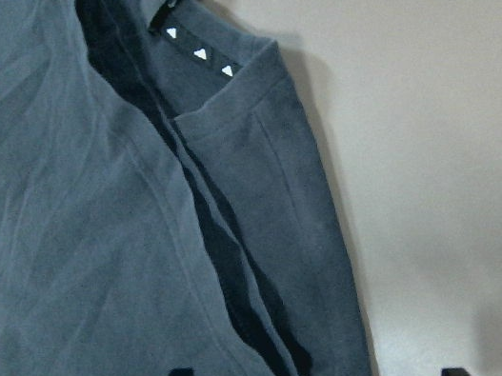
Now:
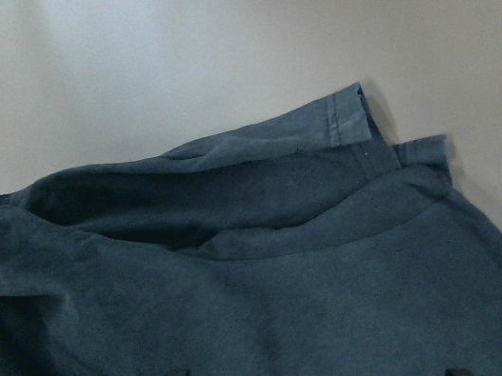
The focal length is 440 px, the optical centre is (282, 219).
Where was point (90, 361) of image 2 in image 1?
out of view
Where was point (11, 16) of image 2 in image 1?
out of view
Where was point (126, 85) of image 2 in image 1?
out of view
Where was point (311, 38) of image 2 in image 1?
out of view
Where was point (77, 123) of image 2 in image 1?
out of view
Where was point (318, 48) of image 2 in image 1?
out of view
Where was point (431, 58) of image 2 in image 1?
out of view
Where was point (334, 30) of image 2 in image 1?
out of view
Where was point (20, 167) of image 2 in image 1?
out of view
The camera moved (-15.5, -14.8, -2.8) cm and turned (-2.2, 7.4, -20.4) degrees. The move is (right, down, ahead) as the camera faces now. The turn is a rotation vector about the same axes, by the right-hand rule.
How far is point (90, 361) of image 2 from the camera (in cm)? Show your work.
In image 1: out of view, so can't triangulate
Depth by eye ~ 31.1 cm
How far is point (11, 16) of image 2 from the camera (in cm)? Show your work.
In image 1: out of view, so can't triangulate
Depth by eye ~ 41.0 cm
